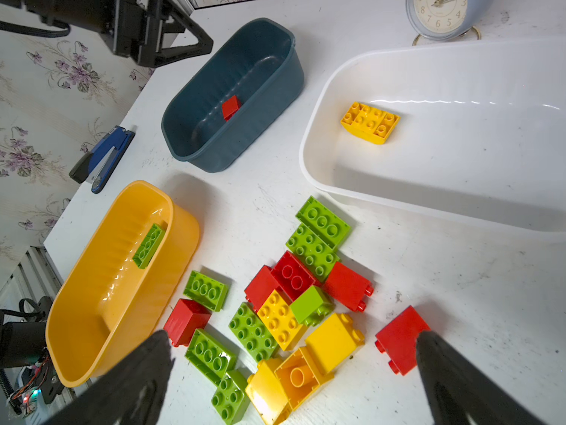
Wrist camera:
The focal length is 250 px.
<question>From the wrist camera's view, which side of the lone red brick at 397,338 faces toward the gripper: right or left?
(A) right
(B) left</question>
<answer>(B)</answer>
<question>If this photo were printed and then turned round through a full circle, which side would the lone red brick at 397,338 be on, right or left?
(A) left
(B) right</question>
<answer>(B)</answer>
